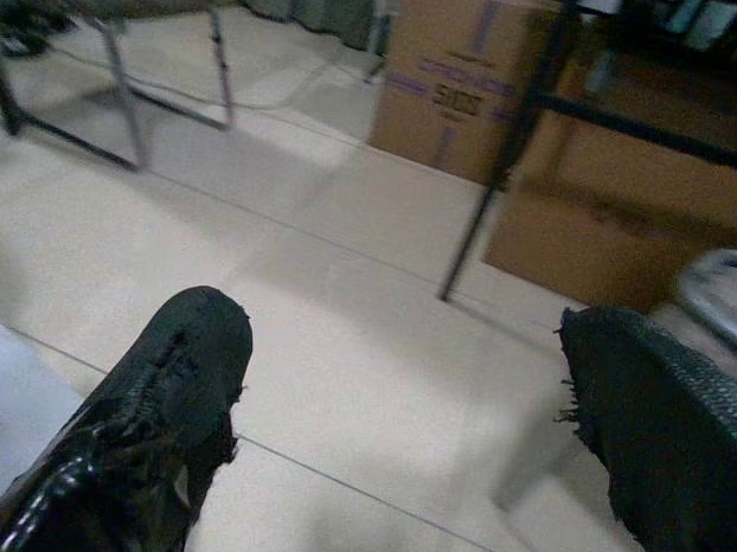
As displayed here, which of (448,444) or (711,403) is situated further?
(448,444)

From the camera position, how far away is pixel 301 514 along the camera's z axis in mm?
686

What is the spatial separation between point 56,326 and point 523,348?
0.889 metres

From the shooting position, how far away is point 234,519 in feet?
2.178

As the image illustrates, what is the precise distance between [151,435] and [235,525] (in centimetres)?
69.2

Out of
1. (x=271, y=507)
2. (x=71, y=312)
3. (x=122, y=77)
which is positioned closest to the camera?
(x=271, y=507)

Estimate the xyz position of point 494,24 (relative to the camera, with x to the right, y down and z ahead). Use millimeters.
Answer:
(335, -671, 1292)

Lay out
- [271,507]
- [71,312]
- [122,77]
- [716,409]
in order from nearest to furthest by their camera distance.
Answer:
[716,409], [271,507], [71,312], [122,77]

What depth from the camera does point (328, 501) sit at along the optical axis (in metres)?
0.708

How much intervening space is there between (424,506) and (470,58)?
1.164 meters

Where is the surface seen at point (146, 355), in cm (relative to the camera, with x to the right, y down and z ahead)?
(-3.2, 1.1, 7.0)

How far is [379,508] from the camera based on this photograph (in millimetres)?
715

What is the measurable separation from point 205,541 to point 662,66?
3.388 ft

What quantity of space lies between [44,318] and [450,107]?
3.853 ft

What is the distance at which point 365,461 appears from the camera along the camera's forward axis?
767 millimetres

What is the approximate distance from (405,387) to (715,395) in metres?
0.848

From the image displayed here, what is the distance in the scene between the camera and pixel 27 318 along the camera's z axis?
2.802 ft

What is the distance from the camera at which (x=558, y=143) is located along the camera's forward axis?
1.000 m

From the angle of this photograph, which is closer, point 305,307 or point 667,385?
point 667,385

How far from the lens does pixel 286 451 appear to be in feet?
2.472

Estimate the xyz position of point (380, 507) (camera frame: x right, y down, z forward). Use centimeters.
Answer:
(1.8, 34.0, 71.6)

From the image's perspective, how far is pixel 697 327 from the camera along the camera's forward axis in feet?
1.573

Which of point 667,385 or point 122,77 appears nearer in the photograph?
point 667,385
